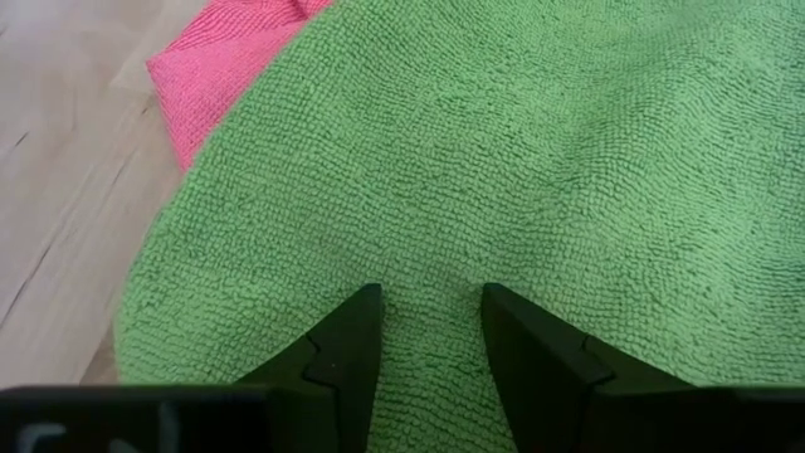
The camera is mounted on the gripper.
Q: If x were measured leftward from the right edge, which of the green fabric at (544, 146) and the image centre would have the higher x, the centre or the object?
A: the centre
Q: Left or right: which direction should I push the green fabric at (544, 146) to widen its gap from the photo's centre line?
A: right
Q: Which side of centre would the pink towel at (208, 67) appear on in a copy of this photo wrongly mirrored left-to-right twice, left or right?
A: left
Q: If this photo were mirrored side-to-side, on which side of centre would the pink towel at (208, 67) be: right or left?
A: right
